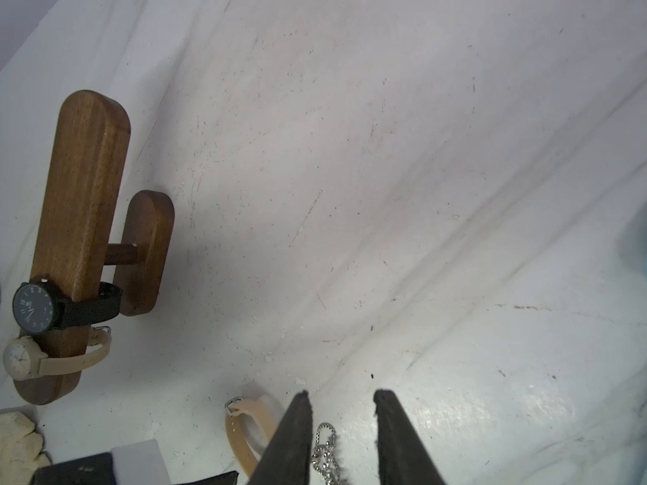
In the camera on the hand, the wooden stand at x=82, y=209 is how much up or down from the gripper center line? A rough figure will do. Answer in a sentence.
Answer: In the gripper's frame, the wooden stand at x=82, y=209 sits relative to its pointing line, up or down, at 11 mm up.
I need to know whether the cream watch at x=22, y=357 is less than 100 mm from the hand's fingertips.
Answer: no
In order to align with the black watch at x=35, y=307, should the arm translate left or right? Answer in a sentence.
Answer: To bring the tool in line with the black watch at x=35, y=307, nudge it left.
sideways move needed to align with the wooden stand at x=82, y=209? A rough figure will do. Answer in a sentence.
Answer: Measured left/right from the fingertips, the wooden stand at x=82, y=209 sits 211 mm to the left.
Tool tip moves 60 mm along its heading. Still short of the wooden stand at x=82, y=209 afterwards?
Answer: yes
How far must the end effector move forward until its tips are level with the black watch at x=35, y=307? A rough figure will do. Answer in a sentence.
Answer: Along the gripper's pointing direction, the black watch at x=35, y=307 lies ahead of the fingertips by 122 mm.
